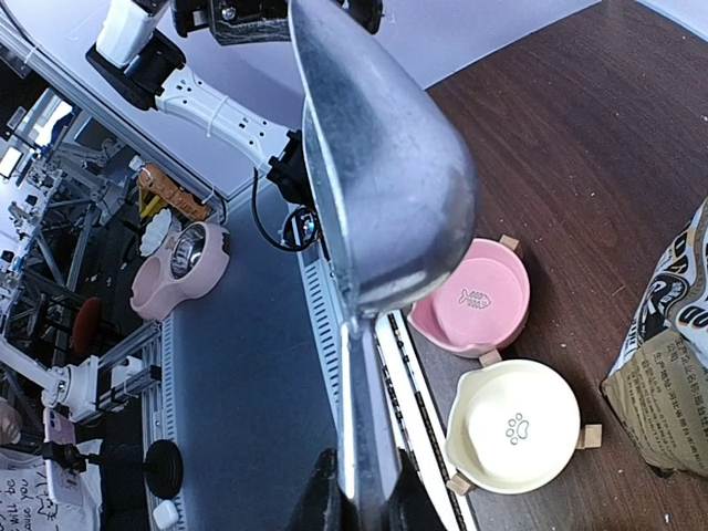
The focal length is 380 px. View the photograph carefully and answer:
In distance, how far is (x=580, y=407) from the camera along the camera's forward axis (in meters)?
0.317

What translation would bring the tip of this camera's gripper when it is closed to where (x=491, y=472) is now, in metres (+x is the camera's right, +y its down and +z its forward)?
(0.127, 0.149, 0.219)

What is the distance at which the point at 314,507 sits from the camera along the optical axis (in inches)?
2.40

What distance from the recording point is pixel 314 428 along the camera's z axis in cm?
45.1

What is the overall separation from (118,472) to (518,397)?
78.5 centimetres

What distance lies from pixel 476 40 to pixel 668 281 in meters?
0.609

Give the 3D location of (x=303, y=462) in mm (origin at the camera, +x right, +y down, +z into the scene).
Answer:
(-72, 258, 435)

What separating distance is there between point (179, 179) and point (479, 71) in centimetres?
62.1

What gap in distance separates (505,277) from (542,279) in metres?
0.050

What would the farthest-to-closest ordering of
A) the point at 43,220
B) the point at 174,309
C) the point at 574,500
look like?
the point at 43,220 → the point at 174,309 → the point at 574,500

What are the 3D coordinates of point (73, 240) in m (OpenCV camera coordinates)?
(-2.894, -0.227, 3.035)

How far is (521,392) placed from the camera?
0.334 metres

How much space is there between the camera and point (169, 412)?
60.0 cm

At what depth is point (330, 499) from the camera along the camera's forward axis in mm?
63

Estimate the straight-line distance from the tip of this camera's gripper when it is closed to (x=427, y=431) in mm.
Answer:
332

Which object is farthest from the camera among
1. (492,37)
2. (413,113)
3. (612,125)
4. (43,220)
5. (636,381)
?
(43,220)

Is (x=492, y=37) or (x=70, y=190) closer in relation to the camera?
(x=492, y=37)

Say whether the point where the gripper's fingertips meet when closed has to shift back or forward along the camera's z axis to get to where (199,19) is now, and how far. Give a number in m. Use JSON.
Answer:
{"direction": "forward", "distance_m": 0.065}

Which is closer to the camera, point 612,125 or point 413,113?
point 413,113

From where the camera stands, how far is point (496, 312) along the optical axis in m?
0.384

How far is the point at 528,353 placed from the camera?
1.216 ft

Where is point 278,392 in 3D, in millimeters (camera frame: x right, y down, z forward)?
(-115, 183, 503)

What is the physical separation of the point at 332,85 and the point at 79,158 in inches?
51.84

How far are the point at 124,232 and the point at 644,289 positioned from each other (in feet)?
11.686

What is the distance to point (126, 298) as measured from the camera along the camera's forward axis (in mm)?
2386

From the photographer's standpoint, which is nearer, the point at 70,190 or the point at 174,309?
the point at 174,309

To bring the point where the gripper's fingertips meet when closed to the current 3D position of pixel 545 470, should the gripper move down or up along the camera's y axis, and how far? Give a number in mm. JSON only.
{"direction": "down", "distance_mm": 135}
